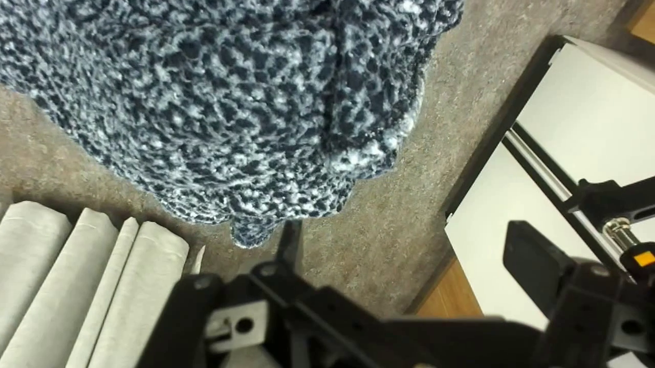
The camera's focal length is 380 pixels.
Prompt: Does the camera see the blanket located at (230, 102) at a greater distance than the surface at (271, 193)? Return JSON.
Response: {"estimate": false}

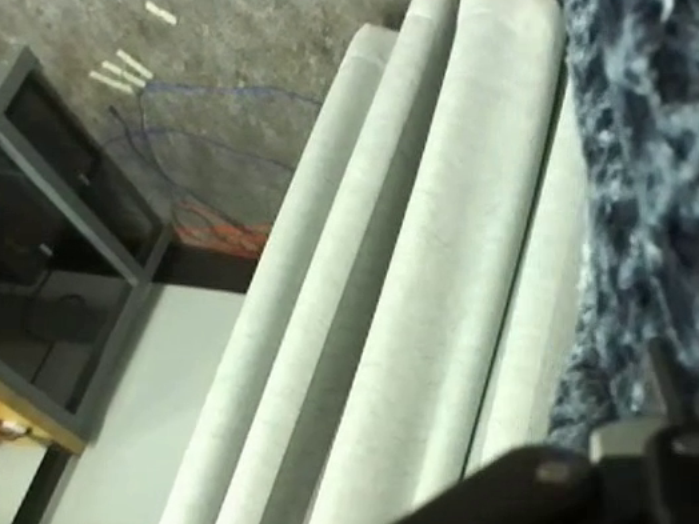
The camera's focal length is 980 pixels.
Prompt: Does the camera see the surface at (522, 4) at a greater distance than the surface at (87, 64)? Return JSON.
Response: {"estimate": false}

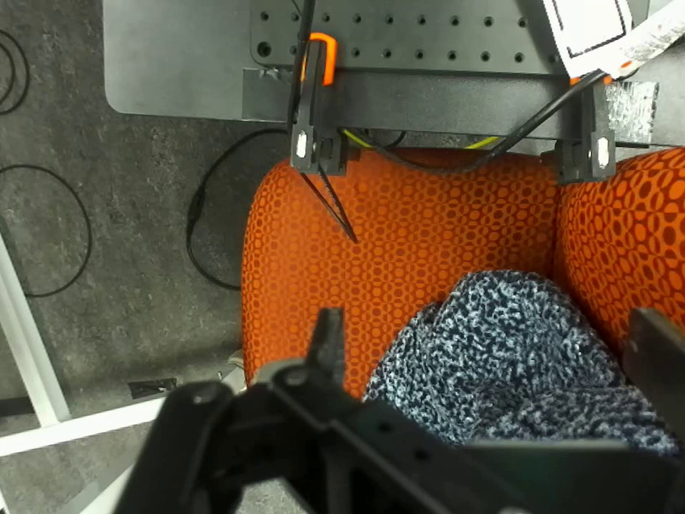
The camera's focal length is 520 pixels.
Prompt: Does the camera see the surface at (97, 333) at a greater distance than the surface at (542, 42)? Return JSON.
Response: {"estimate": true}

